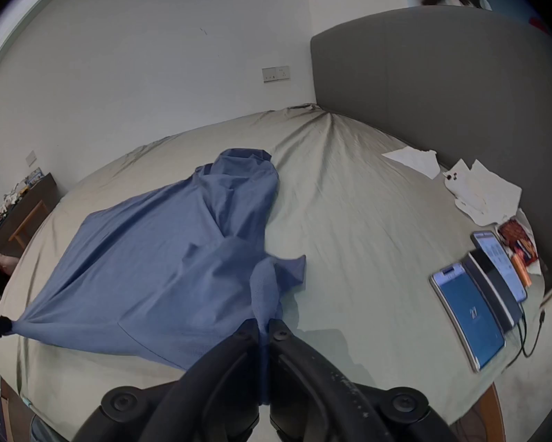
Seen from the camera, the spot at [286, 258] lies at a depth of 0.275 meters.
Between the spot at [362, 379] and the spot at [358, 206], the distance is 0.277 meters.
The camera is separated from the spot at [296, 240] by 0.299 meters.
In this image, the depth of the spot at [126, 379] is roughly 0.144 meters.
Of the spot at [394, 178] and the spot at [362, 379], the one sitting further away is the spot at [394, 178].
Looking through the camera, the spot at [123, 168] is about 0.835 meters away.
